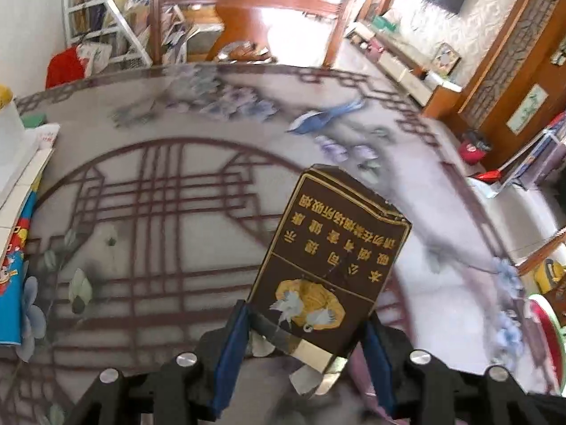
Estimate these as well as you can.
Operator: camera to the brown box distance pls
Use cm. Number only.
Robot: 10.3
Operator: What's your best estimate of how long the brown box is in cm? Number only.
Robot: 7.4
Operator: Looking at the brown box, how wide is it in cm? Number only.
Robot: 4.6
